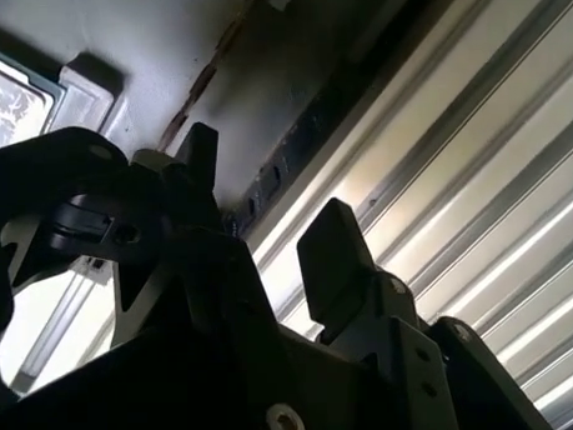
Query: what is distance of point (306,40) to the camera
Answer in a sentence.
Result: Point (306,40) has a depth from the camera of 15.2 cm.
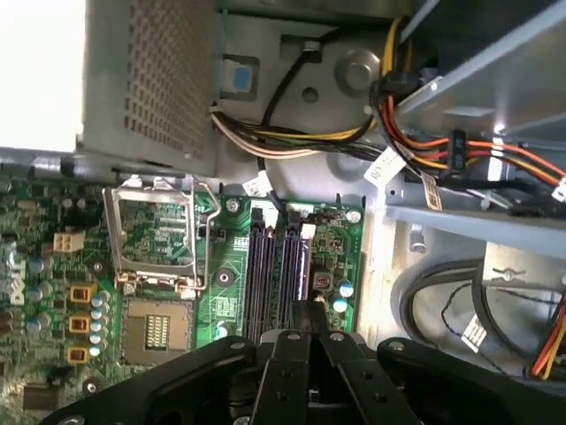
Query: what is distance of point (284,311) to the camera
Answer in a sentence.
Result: Point (284,311) has a depth from the camera of 20.6 cm.
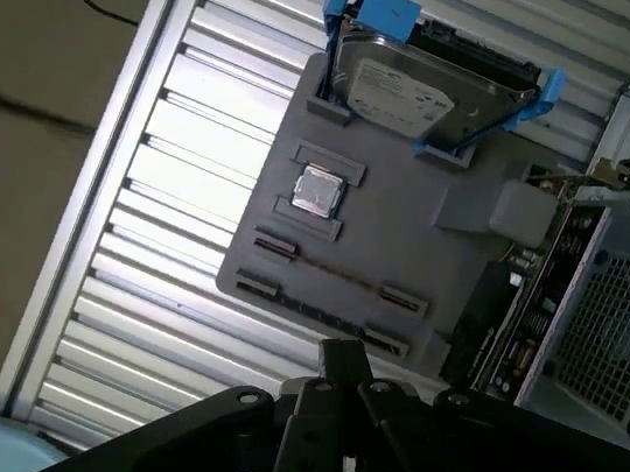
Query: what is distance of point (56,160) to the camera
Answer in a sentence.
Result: Point (56,160) has a depth from the camera of 115.0 cm.
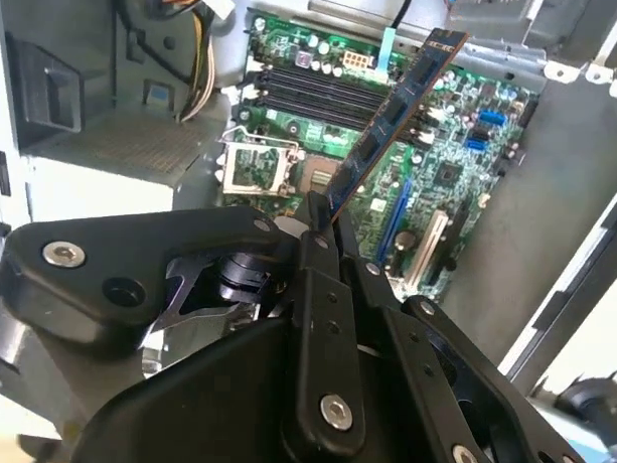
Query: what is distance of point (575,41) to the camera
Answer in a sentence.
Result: Point (575,41) has a depth from the camera of 31.1 cm.
